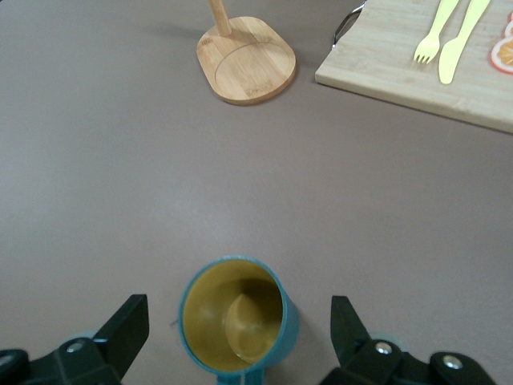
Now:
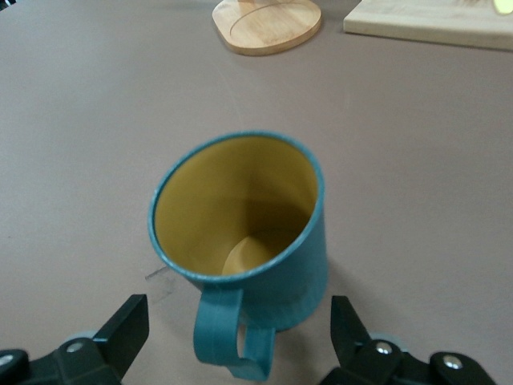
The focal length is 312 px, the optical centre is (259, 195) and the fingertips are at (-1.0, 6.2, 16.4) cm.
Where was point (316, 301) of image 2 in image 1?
[293, 341]
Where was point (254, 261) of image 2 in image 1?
[247, 314]
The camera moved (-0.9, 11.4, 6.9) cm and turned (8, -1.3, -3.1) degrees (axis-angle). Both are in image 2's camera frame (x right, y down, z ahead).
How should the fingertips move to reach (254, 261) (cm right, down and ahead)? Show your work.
Match in image 1: (247, 314)
Lens distortion: small
With the camera's turn undone = (247, 314) rotated by (-8, 1.3, 3.1) degrees = (245, 366)
Shift in y = 366 − 261 = 105 px
Pixels from centre = 366 − 195 = 171 px
Depth = (focal length × move down − pixels from centre × move ahead) / shift = (312 × 11.4 − 171 × 6.9) / 105 = (3556.8 − 1179.9) / 105 = 2376.9 / 105 = 22.6 cm
Right of the camera = (x − centre x) × depth / focal length = (254 − 259) × 22.6 / 312 = -0.4 cm
Down from the camera = (y − centre y) × depth / focal length = (261 − 195) × 22.6 / 312 = 4.8 cm
From the fingertips = (right, down, depth) − fingertips = (-0.4, 4.8, 22.6) − (-1.0, 6.2, 16.4) = (0.6, -1.4, 6.2) cm
Between the fingers? no
